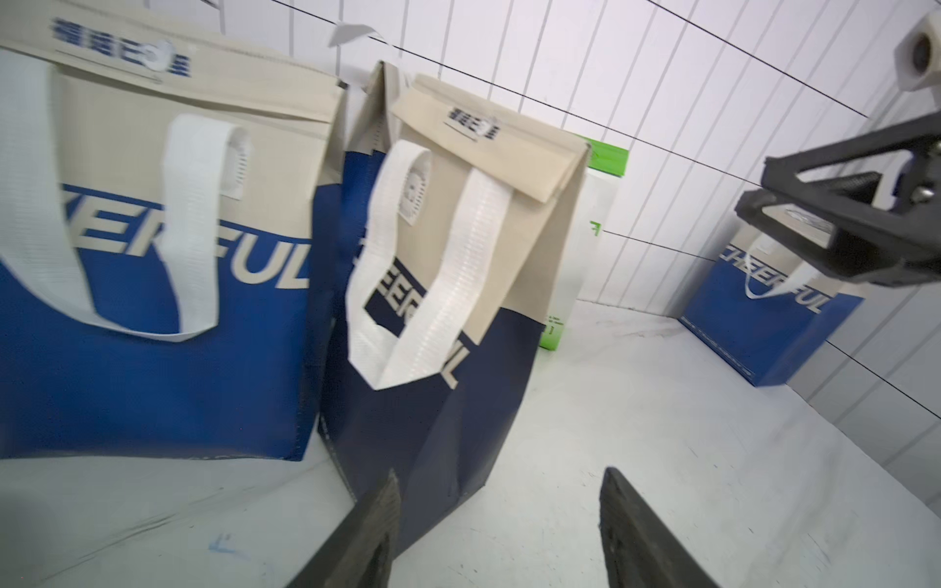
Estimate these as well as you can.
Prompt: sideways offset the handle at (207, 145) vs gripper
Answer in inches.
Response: left: 5.0 inches

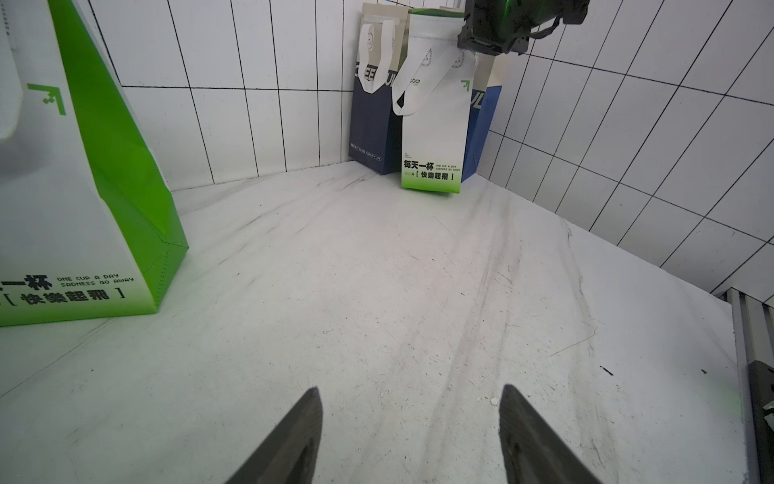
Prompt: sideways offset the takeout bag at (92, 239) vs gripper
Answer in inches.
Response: left: 9.6 inches

